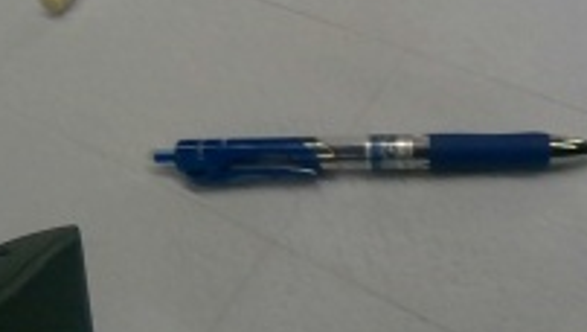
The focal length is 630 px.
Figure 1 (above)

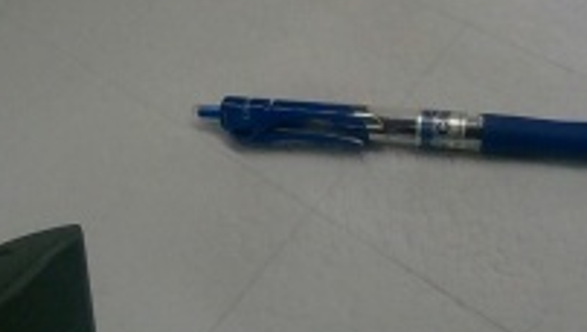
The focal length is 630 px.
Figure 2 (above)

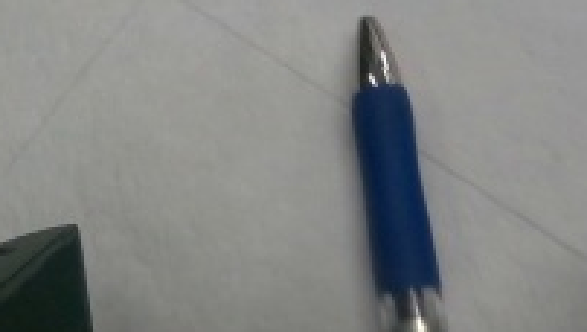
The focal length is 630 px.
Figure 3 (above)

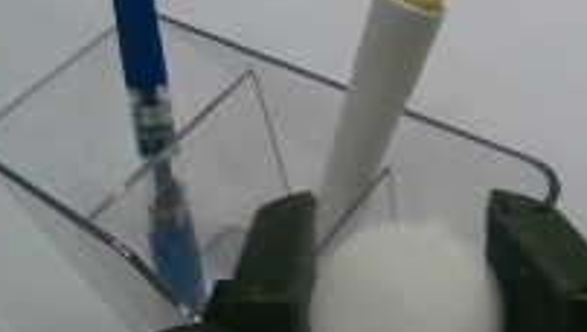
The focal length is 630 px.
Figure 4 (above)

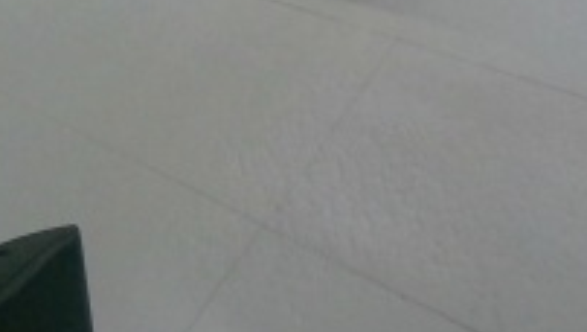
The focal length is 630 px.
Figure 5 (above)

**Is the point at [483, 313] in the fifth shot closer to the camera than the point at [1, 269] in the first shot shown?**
no

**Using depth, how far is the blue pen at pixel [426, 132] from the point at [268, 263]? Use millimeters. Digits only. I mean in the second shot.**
65

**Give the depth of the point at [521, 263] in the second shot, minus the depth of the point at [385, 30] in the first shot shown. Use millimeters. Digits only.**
-71

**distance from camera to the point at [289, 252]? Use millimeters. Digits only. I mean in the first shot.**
204

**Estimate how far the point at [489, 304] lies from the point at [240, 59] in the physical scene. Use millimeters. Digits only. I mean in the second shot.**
127

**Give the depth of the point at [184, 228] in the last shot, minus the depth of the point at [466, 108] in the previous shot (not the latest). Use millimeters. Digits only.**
-54

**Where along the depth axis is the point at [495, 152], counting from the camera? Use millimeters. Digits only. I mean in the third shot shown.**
124

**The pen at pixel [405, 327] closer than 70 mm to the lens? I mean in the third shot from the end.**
no

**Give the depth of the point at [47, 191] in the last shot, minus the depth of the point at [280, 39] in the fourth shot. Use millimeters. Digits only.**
-87

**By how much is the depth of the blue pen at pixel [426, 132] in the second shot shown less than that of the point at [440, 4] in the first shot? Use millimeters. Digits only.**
53

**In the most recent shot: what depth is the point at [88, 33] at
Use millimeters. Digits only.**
297

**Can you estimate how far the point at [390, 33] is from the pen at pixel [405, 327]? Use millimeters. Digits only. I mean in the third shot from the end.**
61

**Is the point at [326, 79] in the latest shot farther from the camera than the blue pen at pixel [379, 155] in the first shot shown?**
yes

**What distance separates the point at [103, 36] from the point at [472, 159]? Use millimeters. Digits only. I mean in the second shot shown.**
151

